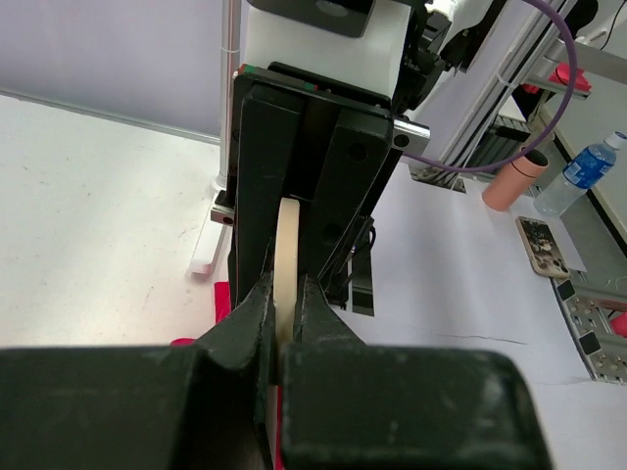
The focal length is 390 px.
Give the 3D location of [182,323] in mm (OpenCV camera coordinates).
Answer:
(-164, 113, 509)

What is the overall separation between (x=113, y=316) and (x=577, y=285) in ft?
2.593

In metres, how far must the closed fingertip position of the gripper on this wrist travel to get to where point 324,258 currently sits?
0.017

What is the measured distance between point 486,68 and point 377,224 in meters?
0.344

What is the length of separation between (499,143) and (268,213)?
1.046 m

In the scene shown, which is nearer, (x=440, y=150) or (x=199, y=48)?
(x=199, y=48)

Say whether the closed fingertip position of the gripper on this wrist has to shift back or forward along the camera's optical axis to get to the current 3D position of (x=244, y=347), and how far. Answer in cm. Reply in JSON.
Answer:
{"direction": "back", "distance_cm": 7.1}

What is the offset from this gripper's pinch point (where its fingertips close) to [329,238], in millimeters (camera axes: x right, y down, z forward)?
(15, -17, 6)

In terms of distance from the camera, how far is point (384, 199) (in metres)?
0.778

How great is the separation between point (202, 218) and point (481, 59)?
57.0 centimetres

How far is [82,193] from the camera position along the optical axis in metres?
0.604

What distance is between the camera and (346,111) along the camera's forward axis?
141 mm

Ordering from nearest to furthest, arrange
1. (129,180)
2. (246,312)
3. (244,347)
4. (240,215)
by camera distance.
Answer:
(244,347) < (246,312) < (240,215) < (129,180)

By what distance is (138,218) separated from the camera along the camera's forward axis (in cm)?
59.9

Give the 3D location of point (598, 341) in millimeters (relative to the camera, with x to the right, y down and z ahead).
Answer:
(504, 177, 655)

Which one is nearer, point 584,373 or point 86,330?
point 86,330

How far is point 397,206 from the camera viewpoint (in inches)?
30.55

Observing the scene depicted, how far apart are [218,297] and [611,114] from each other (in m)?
2.793

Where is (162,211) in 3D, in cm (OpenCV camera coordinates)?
(-23.2, -4.5, 61.9)

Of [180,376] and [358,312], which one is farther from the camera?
[358,312]

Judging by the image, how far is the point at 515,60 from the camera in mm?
654

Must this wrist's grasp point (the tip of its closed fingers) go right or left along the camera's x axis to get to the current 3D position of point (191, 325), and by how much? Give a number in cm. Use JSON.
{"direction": "left", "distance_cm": 14.7}

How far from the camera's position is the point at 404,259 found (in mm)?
686

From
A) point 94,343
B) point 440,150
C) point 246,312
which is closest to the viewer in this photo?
point 246,312

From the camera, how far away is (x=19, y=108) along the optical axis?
691 mm

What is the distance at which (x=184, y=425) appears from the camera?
0.037 meters

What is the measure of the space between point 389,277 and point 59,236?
51.0 centimetres
